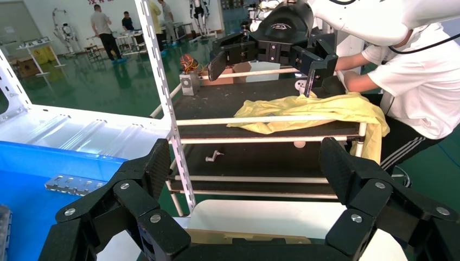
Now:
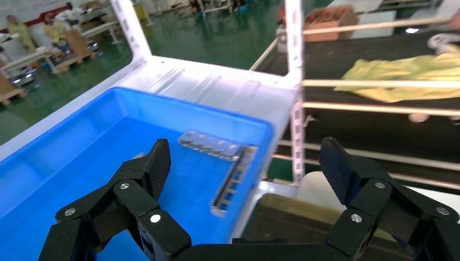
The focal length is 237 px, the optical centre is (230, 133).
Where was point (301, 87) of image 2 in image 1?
[174, 127]
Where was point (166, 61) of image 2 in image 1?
[49, 109]
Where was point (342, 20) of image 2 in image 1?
[235, 67]
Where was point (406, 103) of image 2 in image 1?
[280, 133]
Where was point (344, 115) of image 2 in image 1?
[245, 146]
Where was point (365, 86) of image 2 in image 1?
[248, 122]
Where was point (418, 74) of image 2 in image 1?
[284, 111]
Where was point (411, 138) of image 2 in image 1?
[296, 161]
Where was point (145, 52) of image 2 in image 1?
[24, 100]
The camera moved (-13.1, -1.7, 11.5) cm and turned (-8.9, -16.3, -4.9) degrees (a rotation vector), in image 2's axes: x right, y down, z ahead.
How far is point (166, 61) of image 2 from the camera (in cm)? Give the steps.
In image 1: (49, 109)
Lens distortion: small
Corrected for the turn = (49, 109) rotated by (8.9, 16.3, 4.9) degrees = (139, 66)
Disparity in x = 139 - 166 = -27 px
Pixels from centre = 139 - 230 = -91 px
Depth = (focal length * move right - pixels from centre * move ahead) / disparity = (237 * (-13.1) - (-91) * 11.5) / (-27) = (-3104.7 - (-1046.5)) / (-27) = -2058.2 / (-27) = 76.2 cm
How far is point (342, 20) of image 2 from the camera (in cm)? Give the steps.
In image 1: (235, 67)
Lens distortion: small
Corrected for the turn = (235, 67) rotated by (8.9, 16.3, 4.9) degrees = (315, 24)
Disparity in x = 315 - 342 = -27 px
Pixels from centre = 315 - 230 = 85 px
Depth = (focal length * move right - pixels from centre * move ahead) / disparity = (237 * (-13.1) - 85 * 11.5) / (-27) = (-3104.7 - 977.5) / (-27) = -4082.2 / (-27) = 151.2 cm
